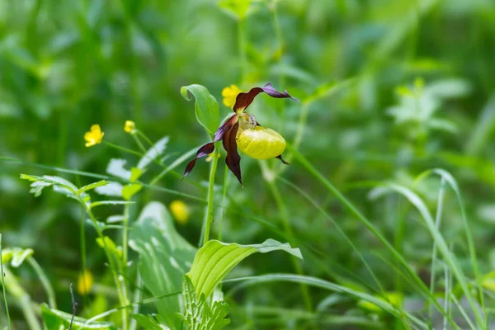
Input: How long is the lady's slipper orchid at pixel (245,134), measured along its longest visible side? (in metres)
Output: 0.089 m
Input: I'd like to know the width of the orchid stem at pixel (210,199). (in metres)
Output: 0.003 m
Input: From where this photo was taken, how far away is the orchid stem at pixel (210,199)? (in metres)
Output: 0.572 m
